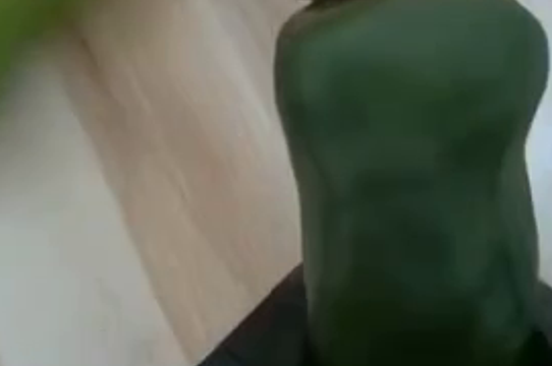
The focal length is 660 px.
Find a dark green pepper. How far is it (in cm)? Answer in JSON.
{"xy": [410, 47], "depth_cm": 7.4}
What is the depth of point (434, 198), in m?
0.08
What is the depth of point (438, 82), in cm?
7.4
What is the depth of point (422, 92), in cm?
7.4
